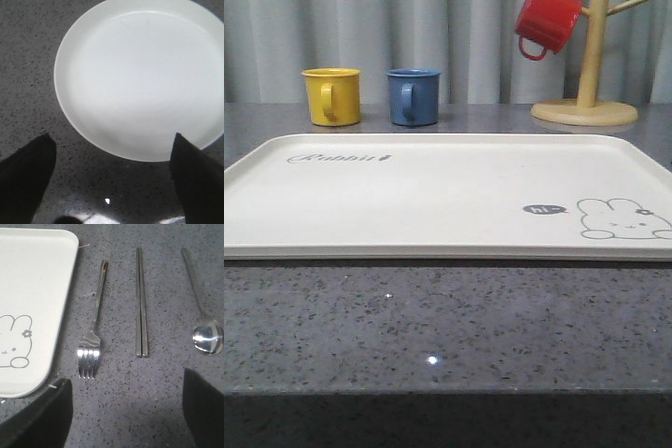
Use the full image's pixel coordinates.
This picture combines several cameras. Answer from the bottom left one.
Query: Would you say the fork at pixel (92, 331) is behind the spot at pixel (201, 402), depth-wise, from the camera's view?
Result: yes
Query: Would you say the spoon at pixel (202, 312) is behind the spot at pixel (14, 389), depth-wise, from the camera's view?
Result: yes
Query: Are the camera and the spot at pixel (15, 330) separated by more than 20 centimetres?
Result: yes
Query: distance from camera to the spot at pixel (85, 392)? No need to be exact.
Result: around 25 centimetres
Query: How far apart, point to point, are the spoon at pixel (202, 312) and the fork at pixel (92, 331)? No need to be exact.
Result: around 14 centimetres
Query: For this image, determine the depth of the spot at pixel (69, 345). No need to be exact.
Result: around 28 centimetres
